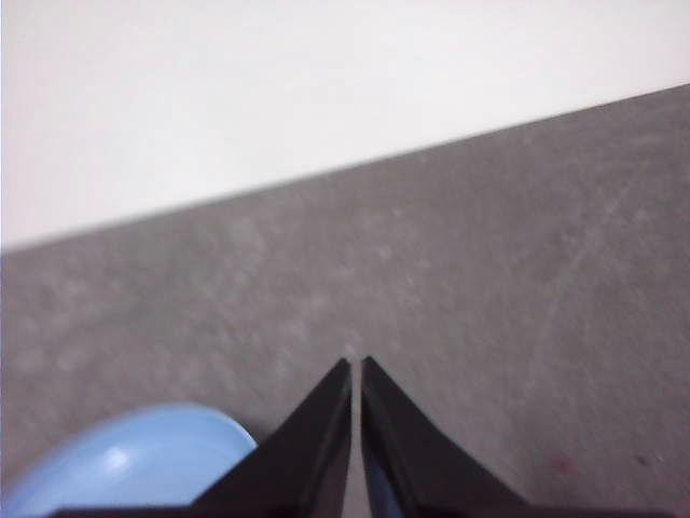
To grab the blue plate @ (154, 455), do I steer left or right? left
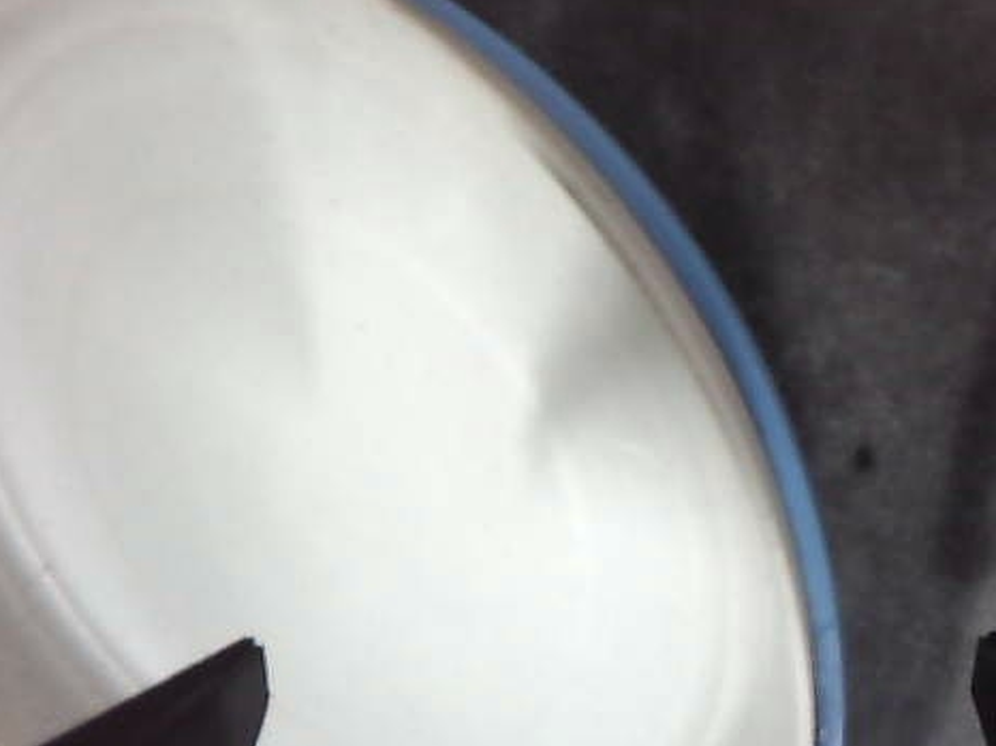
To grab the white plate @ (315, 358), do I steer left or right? left
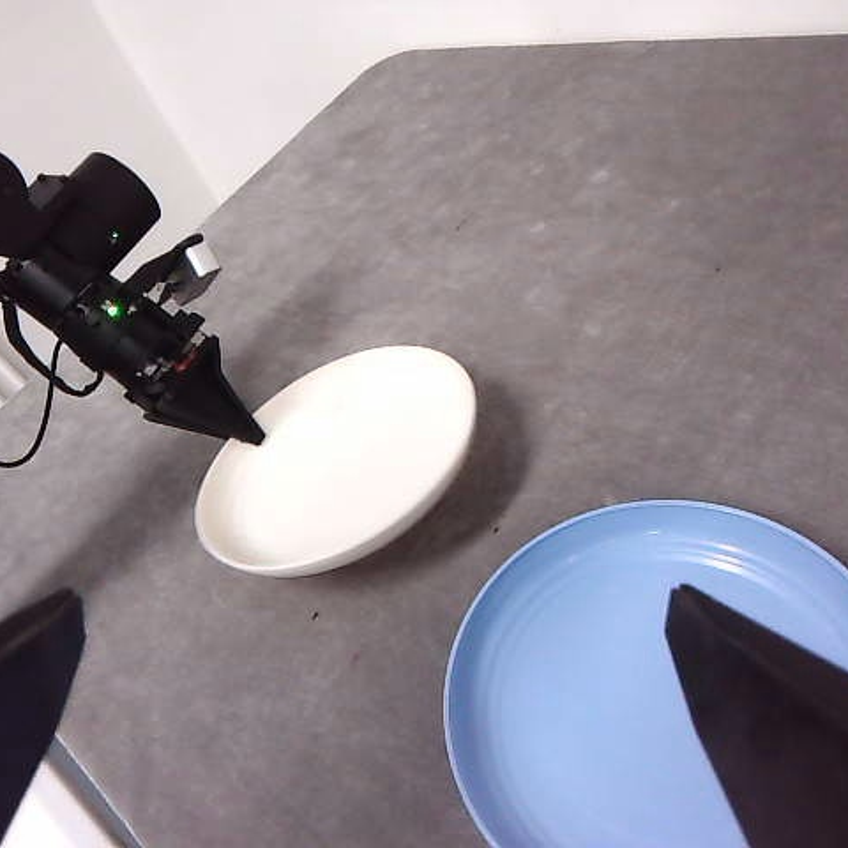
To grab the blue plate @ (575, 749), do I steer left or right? right
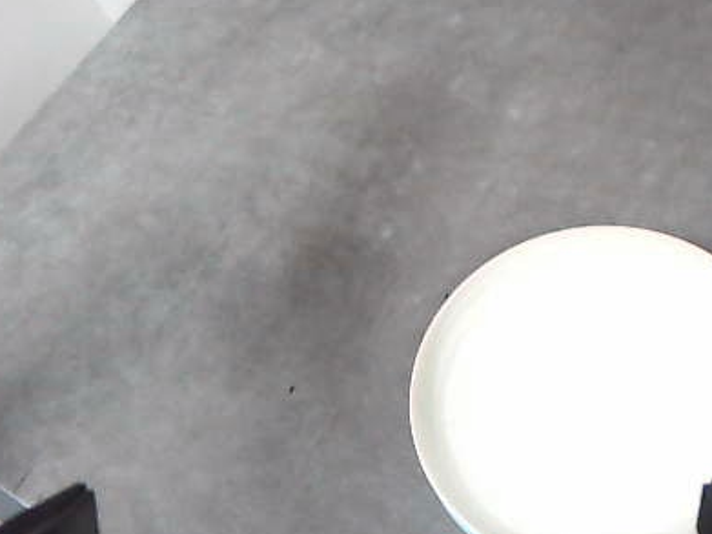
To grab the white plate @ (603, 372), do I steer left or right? right
